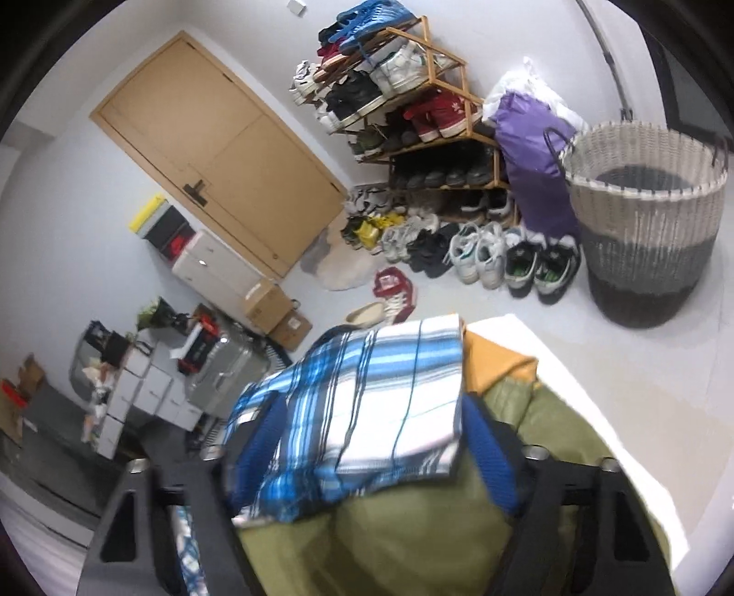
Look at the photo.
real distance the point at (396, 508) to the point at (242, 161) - 207.6 centimeters
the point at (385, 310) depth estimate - 111.7 centimeters
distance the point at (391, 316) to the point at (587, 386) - 74.0 centimeters
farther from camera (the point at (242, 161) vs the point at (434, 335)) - the point at (242, 161)
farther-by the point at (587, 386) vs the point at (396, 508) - 44.8 centimeters
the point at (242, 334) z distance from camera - 145.8 centimeters
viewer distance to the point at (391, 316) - 108.7 centimeters
